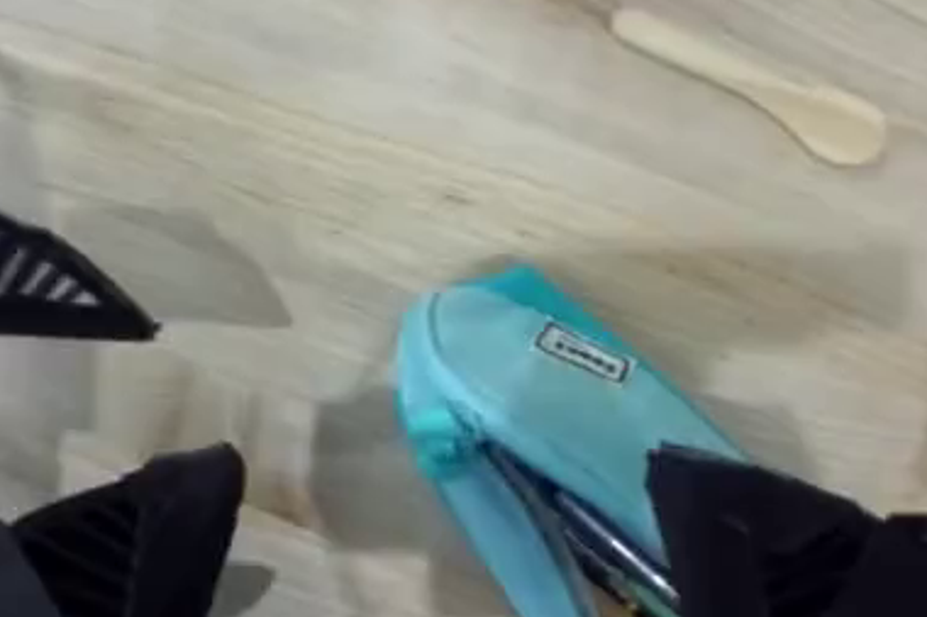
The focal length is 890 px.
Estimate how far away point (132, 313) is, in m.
0.244
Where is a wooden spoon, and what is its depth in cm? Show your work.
Location: (745, 91)
Opposite edges: (611, 32), (883, 146)
Apparent span = √((883 − 611)² + (146 − 32)²) = 295 px
Actual span ≈ 10.9 cm
Depth = focal length × actual span ÷ apparent span = 890 × 10.9 ÷ 295 = 32.9 cm
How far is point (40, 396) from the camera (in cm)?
37.6
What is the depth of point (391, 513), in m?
0.361
